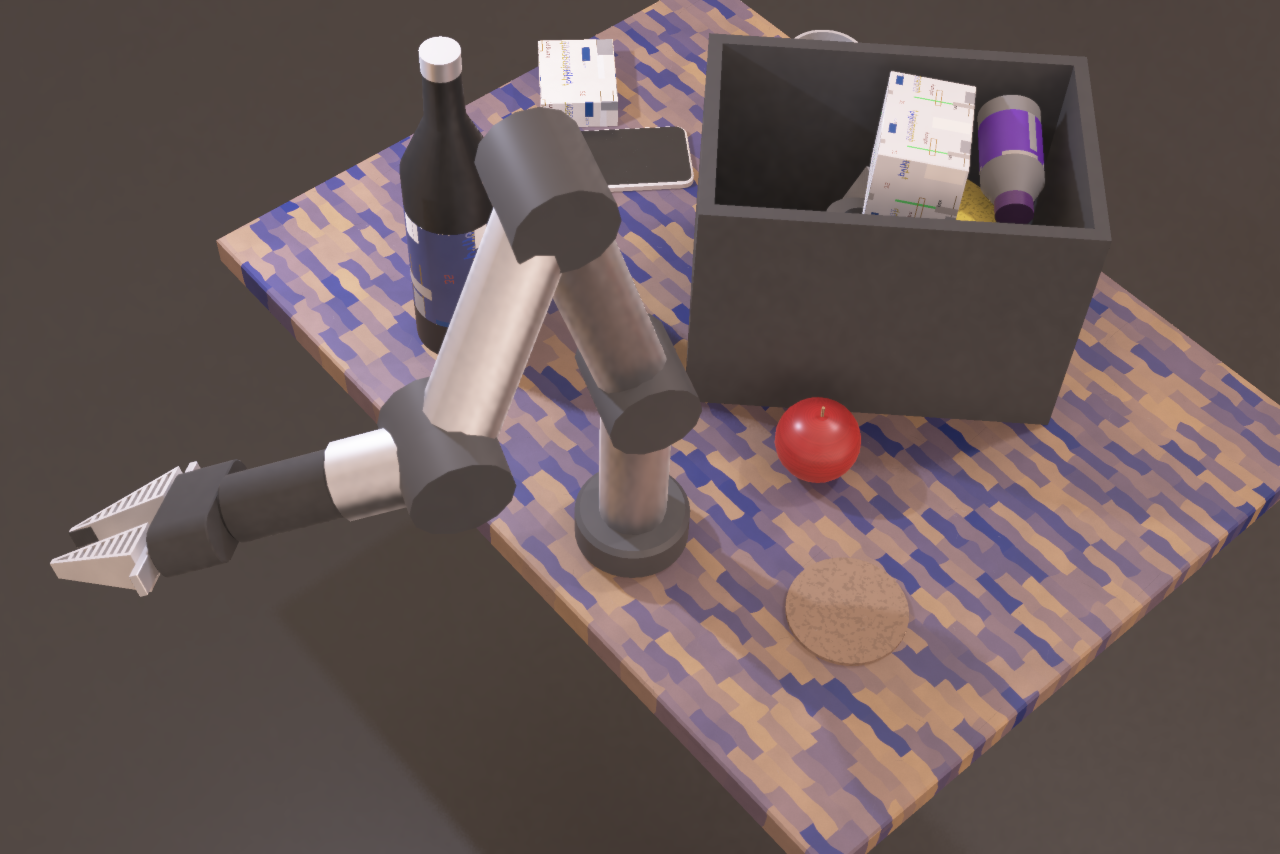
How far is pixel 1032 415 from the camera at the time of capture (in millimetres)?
1458

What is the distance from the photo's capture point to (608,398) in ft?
3.977

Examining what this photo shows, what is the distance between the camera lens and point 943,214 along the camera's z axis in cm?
133.7

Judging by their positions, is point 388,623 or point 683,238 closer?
point 683,238

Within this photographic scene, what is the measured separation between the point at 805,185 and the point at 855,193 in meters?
0.053

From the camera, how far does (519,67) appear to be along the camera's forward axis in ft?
9.229

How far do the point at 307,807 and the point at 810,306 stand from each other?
99.8 cm

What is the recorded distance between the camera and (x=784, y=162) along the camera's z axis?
4.952ft

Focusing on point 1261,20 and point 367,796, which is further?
point 1261,20

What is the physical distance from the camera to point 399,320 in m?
1.516

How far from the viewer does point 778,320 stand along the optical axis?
1.384m

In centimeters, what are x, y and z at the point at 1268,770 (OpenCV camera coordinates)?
(74.2, 40.6, 210.5)

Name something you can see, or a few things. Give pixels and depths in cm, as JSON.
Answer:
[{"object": "bottle", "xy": [442, 193], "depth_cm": 134.1}]

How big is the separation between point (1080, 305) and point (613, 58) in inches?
21.61

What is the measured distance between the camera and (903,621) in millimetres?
1344

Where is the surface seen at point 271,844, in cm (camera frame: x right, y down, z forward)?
(-41.6, 47.2, 201.4)

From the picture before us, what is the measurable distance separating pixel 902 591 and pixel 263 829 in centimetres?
97.3

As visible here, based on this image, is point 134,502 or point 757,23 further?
point 757,23
